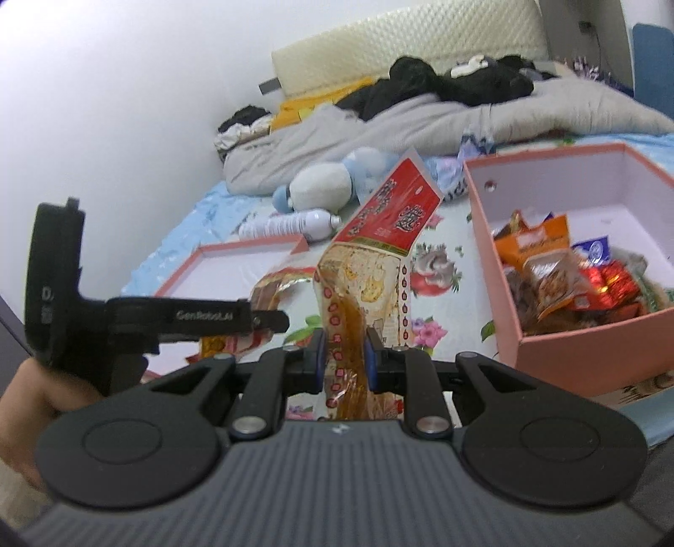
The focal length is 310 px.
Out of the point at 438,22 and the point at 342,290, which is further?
the point at 438,22

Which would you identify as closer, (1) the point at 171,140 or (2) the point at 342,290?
(2) the point at 342,290

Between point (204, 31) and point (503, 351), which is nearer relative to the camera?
point (503, 351)

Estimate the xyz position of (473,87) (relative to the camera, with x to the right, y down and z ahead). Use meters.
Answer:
(0.392, -0.523, 0.769)

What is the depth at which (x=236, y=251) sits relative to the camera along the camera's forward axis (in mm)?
665

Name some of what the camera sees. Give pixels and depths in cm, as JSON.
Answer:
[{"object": "pink box", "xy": [497, 261], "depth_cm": 23.8}, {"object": "red-topped packet", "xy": [371, 269], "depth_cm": 14.9}, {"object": "white wall", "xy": [126, 105], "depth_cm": 121.9}]

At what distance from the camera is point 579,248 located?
30.2 centimetres

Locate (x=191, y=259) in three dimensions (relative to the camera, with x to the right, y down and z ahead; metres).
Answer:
(-0.354, -0.008, 0.681)

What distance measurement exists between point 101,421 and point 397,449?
0.06 metres

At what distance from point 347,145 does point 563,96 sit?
66.9 centimetres

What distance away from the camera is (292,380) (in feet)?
0.29

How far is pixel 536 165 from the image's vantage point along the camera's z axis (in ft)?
1.30

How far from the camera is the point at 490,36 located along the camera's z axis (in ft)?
4.45

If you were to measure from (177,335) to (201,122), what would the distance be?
2.07 meters

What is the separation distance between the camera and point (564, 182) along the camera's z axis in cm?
39.7

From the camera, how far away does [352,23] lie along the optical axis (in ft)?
5.04

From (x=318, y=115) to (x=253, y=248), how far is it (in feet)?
2.42

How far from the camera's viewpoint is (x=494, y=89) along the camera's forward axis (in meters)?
0.72
